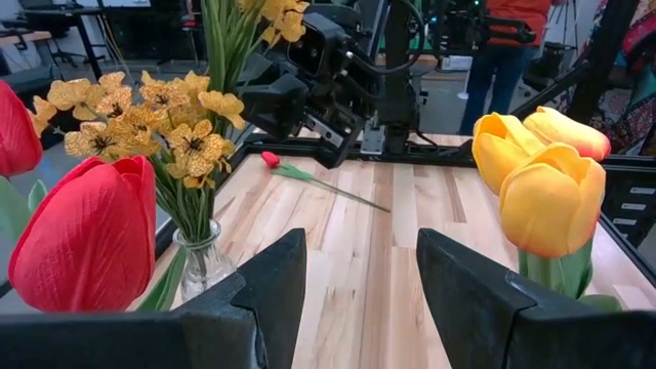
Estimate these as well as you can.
How far is pixel (476, 169) from me, looking through this camera?
A. 2843 mm B. 5508 mm C. 758 mm D. 1468 mm
=> C
Tell me by how much pixel (547, 63) is farther from the camera than pixel (569, 187).
A. 11955 mm B. 6677 mm C. 3729 mm D. 21404 mm
=> C
Along the viewing direction, how far away is pixel (579, 21)?
A. 5536 mm B. 8792 mm C. 2195 mm D. 3486 mm
=> D
Depth to pixel (458, 137), please.
A. 541 mm B. 888 mm
=> B
How far is pixel (579, 21) located from pixel (25, 291)?
A. 7063 mm B. 4705 mm
=> B
What depth would a depth sensor at the camera report for pixel (44, 49)?
A. 13741 mm B. 6465 mm C. 3041 mm D. 1431 mm
=> C
What distance separates pixel (25, 291) from the camera?
A. 37 mm B. 179 mm C. 82 mm D. 17 mm
=> C
